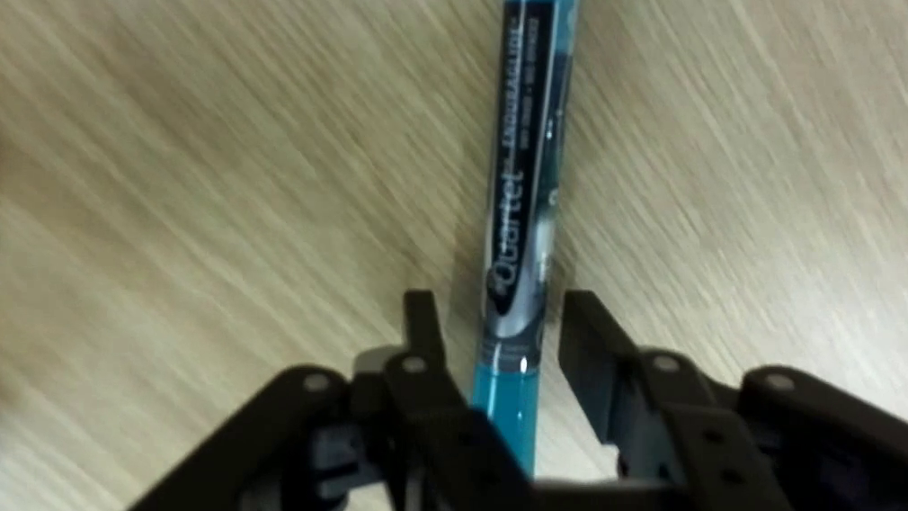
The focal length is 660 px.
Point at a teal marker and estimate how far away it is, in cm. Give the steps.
Pixel: (530, 170)
Opposite edges: (491, 200), (556, 206)
Size in the image = sqrt((556 - 491)^2 + (206 - 200)^2) = 65 px
Physical size: about 1.5 cm
Distance from the camera = focal length * physical size / size in the image = 660 * 1.5 / 65 = 15.2 cm
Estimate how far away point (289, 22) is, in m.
0.142
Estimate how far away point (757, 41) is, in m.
0.145
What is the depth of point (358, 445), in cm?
11.9
